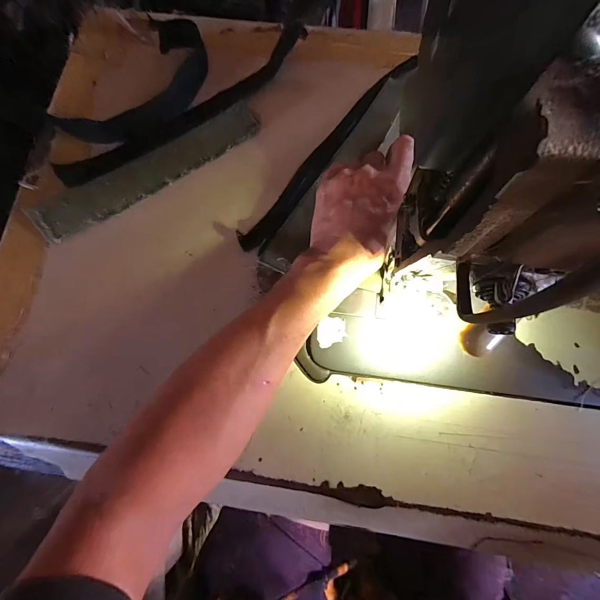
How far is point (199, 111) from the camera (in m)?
0.328
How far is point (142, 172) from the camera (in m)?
0.320
